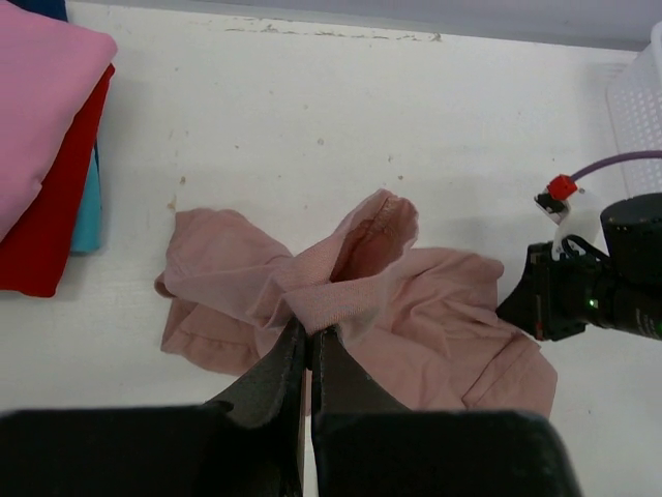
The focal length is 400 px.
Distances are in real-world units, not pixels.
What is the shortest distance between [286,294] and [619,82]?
27.35 inches

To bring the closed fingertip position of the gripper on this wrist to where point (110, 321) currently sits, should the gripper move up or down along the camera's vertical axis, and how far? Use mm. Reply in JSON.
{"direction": "down", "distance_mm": 43}

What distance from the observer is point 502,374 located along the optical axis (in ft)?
1.641

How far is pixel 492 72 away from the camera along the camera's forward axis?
22.56 inches

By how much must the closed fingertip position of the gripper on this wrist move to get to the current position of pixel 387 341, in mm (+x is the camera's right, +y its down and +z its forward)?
(64, 76, 308)

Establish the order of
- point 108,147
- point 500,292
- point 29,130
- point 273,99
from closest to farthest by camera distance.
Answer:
point 29,130 < point 108,147 < point 273,99 < point 500,292

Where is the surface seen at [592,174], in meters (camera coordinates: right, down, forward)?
(0.378, -0.115, 0.594)

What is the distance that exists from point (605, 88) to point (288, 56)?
0.505 meters

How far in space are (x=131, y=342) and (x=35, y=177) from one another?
0.171 meters

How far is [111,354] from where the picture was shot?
0.386 metres

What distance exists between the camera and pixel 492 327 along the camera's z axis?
1.651 ft

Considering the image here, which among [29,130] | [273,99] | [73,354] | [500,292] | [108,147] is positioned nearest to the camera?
[29,130]

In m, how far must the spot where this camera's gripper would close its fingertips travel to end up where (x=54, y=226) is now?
0.304

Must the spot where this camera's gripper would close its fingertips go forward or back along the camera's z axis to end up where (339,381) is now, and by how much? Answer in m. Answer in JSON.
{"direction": "back", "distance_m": 0.063}

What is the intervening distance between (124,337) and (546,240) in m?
0.531

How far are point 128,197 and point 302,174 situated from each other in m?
0.186

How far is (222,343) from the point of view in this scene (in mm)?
400

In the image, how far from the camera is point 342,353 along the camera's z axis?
0.341 feet

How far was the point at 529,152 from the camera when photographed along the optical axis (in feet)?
1.861

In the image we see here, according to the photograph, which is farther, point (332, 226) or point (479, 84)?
point (479, 84)

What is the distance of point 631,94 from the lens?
577 millimetres

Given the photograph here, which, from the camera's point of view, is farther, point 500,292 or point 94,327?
point 500,292

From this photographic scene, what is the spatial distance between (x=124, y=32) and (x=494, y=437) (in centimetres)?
54.0

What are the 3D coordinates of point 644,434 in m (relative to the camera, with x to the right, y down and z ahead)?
(0.422, 0.250, 0.548)

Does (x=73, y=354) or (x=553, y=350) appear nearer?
(x=73, y=354)

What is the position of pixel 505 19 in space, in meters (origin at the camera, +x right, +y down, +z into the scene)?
(0.244, -0.339, 0.581)

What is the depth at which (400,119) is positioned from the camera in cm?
51.7
